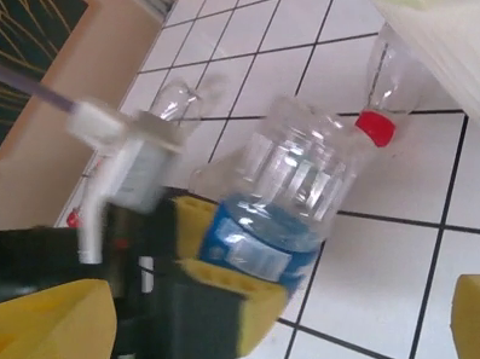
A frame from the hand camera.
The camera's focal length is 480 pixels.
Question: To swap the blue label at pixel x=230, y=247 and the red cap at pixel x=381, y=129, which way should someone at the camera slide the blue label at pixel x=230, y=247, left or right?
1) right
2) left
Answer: 1)

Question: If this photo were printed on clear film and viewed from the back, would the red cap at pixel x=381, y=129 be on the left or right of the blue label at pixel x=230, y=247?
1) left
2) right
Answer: 1)

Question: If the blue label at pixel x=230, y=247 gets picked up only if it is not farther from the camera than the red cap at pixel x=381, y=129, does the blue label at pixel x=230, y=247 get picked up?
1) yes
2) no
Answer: 1)

